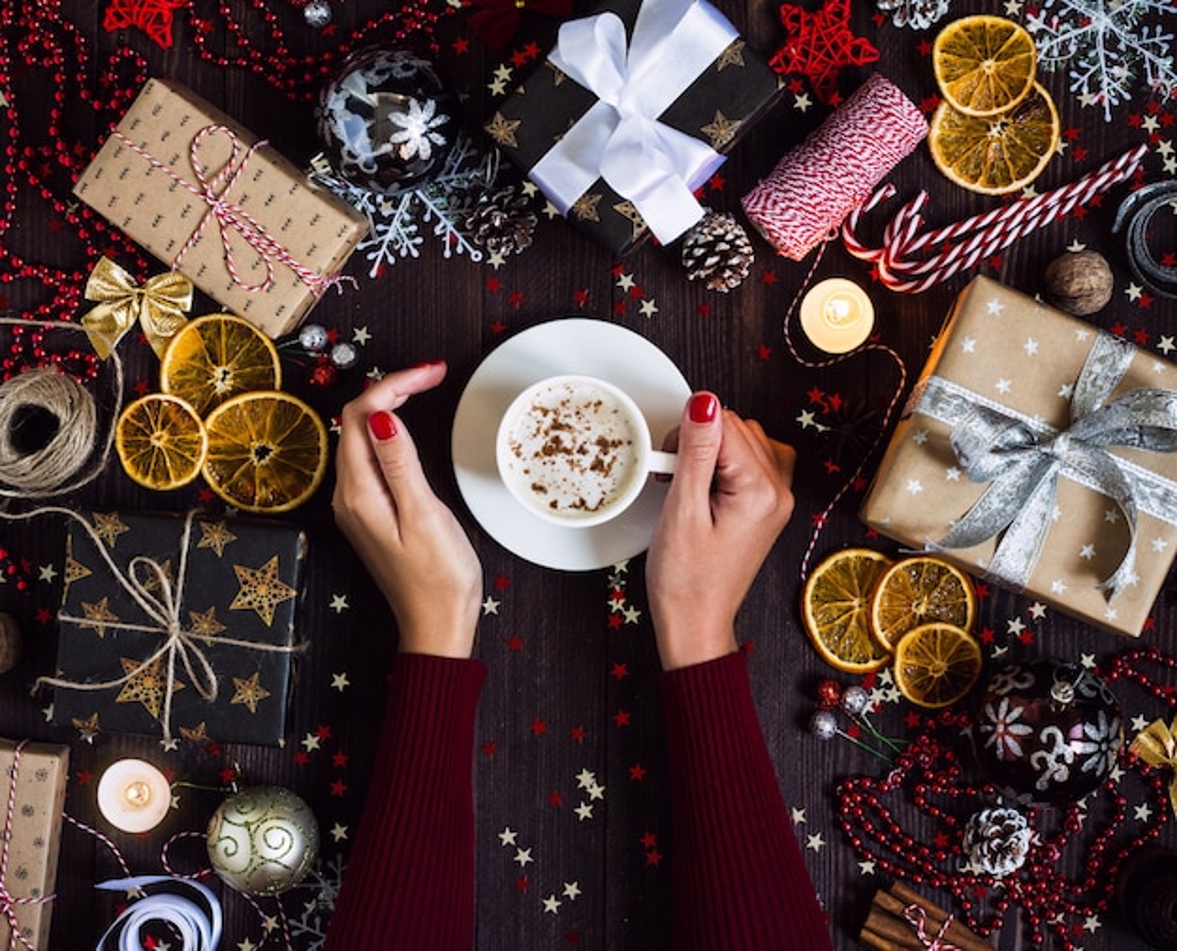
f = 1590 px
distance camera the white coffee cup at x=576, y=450 ~87.4 cm
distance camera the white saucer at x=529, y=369 ~90.9 cm
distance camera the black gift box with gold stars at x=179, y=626 ~90.7 cm
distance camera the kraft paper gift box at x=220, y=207 ~90.4 cm
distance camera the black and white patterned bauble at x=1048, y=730 ~86.3 cm
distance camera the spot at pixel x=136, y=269 ~94.5 cm
